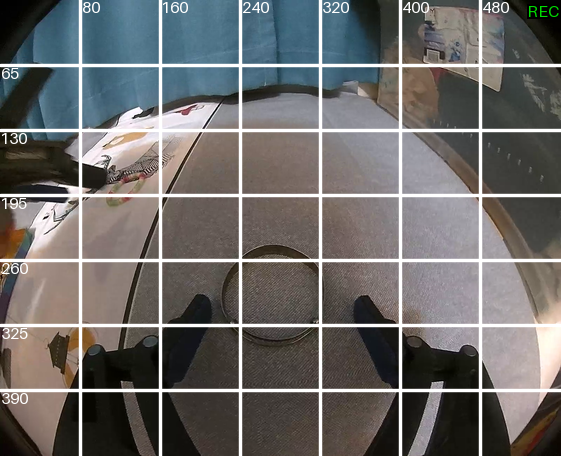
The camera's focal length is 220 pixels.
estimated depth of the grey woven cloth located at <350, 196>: 18.0 cm
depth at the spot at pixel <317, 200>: 17.7 cm
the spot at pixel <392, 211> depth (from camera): 16.8 cm
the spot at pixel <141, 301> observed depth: 11.8 cm
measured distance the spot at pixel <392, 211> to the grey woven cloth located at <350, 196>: 4.0 cm
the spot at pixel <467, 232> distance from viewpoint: 15.1 cm
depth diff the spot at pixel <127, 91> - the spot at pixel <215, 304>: 23.3 cm
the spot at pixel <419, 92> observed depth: 24.9 cm
